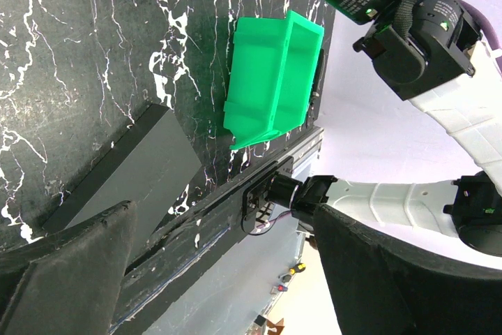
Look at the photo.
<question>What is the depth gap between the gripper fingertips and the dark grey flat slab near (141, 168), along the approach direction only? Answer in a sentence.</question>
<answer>Counting only the direction the gripper points, the dark grey flat slab near (141, 168) is ahead of the jaw tips by 4.4in.</answer>
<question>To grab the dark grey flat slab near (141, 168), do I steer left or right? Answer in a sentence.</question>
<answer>In the photo, the dark grey flat slab near (141, 168) is found to the left of the gripper.</answer>
